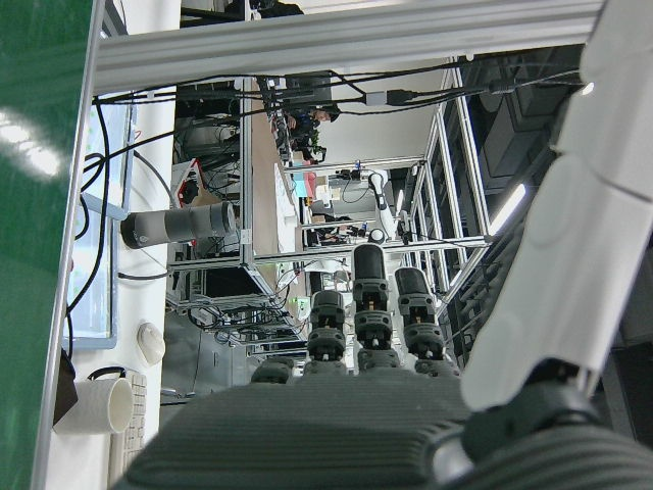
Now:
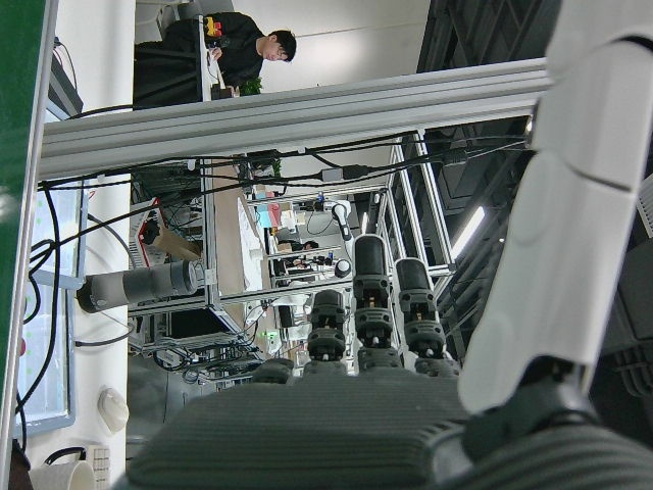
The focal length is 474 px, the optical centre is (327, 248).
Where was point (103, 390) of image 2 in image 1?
[142, 323]
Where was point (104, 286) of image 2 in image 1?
[146, 223]
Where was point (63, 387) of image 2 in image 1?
[107, 312]
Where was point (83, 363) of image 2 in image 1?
[124, 296]
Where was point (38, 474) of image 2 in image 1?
[81, 386]
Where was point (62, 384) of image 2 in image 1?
[106, 309]
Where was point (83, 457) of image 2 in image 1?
[123, 376]
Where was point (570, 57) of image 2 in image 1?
moved
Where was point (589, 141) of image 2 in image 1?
moved
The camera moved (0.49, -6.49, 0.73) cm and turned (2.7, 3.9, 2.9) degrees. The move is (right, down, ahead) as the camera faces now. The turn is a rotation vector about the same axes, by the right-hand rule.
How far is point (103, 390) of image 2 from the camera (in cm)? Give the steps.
In image 1: (142, 323)
Lens distortion: small
With the camera's turn undone = (142, 323) rotated by (-2.7, -3.9, -2.9) degrees = (107, 359)
Parallax in y = 359 - 390 = -31 px
Pixels from centre = 359 - 248 = 111 px
Depth = (focal length · move down - pixels from centre · move ahead) / parallax = (474 · (-6.49) - 111 · 0.73) / (-31) = (-3076.26 - 81.03) / (-31) = -3157.29 / (-31) = 101.8 cm
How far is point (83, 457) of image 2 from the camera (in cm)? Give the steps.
In image 1: (123, 376)
Lens distortion: small
With the camera's turn undone = (123, 376) rotated by (-2.7, -3.9, -2.9) degrees = (88, 416)
Parallax in y = 416 - 457 = -41 px
Pixels from centre = 416 - 248 = 168 px
Depth = (focal length · move down - pixels from centre · move ahead) / parallax = (474 · (-6.49) - 168 · 0.73) / (-41) = (-3076.26 - 122.64) / (-41) = -3198.9 / (-41) = 78.0 cm
